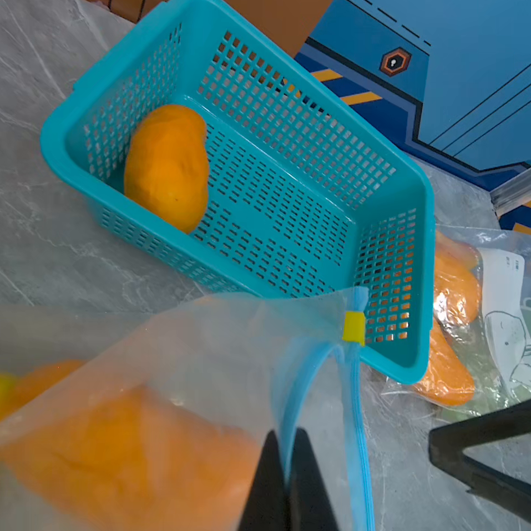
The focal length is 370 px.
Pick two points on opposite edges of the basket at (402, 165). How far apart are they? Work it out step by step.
Physical size ≈ 35.7 cm
Edges: (100, 60), (429, 337)
Size in pixels = √((429 − 100)² + (337 − 60)²) = 430 px
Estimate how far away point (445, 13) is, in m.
0.493
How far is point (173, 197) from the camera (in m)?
0.305
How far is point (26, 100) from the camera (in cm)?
34.6
